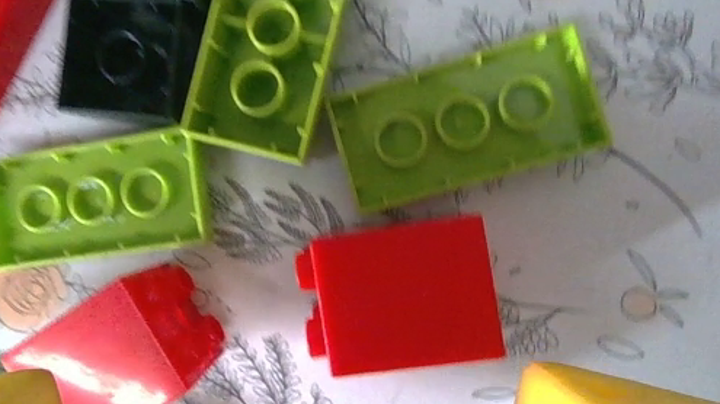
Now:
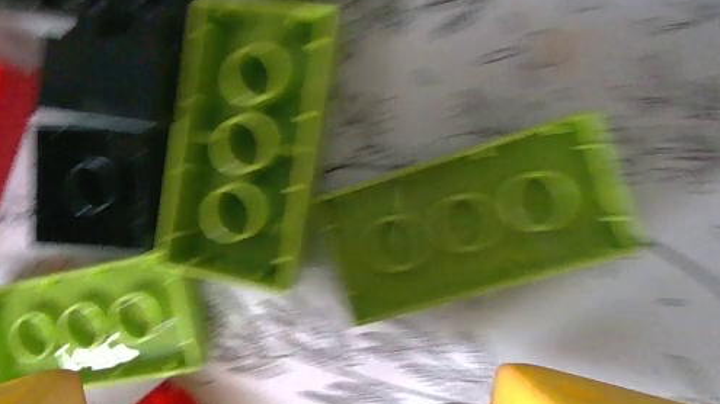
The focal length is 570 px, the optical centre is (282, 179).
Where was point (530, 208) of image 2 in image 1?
[518, 111]
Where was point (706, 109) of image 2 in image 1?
[670, 41]
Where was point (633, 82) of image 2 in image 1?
[612, 13]
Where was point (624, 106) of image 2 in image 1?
[603, 34]
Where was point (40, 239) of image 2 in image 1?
[61, 103]
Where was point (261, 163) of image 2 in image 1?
[284, 46]
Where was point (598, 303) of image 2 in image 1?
[569, 204]
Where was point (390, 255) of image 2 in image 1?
[393, 143]
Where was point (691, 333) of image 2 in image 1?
[644, 234]
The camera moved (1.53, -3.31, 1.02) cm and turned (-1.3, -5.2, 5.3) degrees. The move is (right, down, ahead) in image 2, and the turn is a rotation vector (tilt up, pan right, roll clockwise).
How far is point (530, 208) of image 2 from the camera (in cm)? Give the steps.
Same point in image 1: (518, 111)
Lens distortion: small
Corrected for the turn = (518, 111) rotated by (1.3, 5.2, -5.3) degrees = (574, 70)
Parallax in y = 70 - 208 = -138 px
Pixels from centre = 70 - 179 = -109 px
Depth = (focal length * move down - pixels from centre * move ahead) / parallax = (570 * (-3.31) - (-109) * 1.02) / (-138) = (-1886.7 - (-111.18)) / (-138) = -1775.52 / (-138) = 12.9 cm
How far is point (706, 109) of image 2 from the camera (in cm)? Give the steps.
Same point in image 1: (670, 41)
Lens distortion: small
Corrected for the turn = (670, 41) rotated by (1.3, 5.2, -5.3) degrees = (737, -23)
Parallax in y = -23 - 109 = -132 px
Pixels from centre = -23 - 179 = -202 px
Depth = (focal length * move down - pixels from centre * move ahead) / parallax = (570 * (-3.31) - (-202) * 1.02) / (-132) = (-1886.7 - (-206.04)) / (-132) = -1680.66 / (-132) = 12.7 cm
